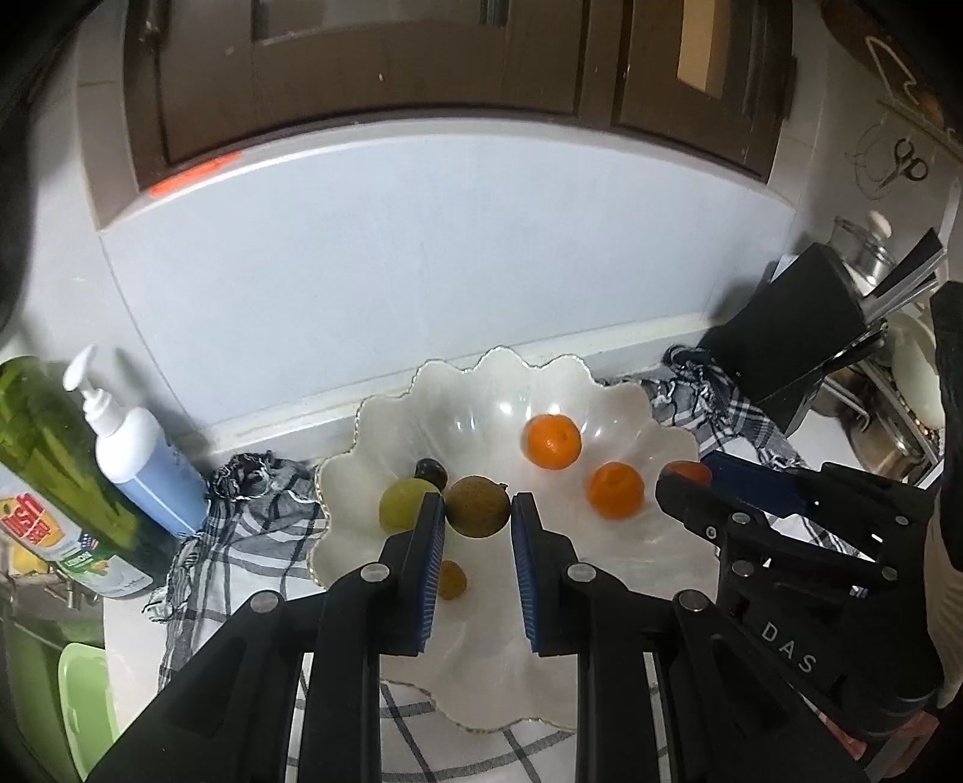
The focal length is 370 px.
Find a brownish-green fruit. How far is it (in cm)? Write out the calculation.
Pixel: (476, 504)
Edges: (477, 476), (477, 537)
Apparent size = 537 - 476 = 61 px
Real size ≈ 2.1 cm
Distance = focal length × real size / apparent size = 370 × 2.1 / 61 = 12.7 cm
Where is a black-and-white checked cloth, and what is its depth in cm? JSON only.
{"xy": [265, 520], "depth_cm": 25.6}
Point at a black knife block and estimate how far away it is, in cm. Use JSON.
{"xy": [777, 346], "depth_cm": 31.5}
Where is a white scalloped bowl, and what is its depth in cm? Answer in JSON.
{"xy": [479, 670], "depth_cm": 18.8}
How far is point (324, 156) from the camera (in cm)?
16.3
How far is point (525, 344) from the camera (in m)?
0.343
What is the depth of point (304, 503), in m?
0.269
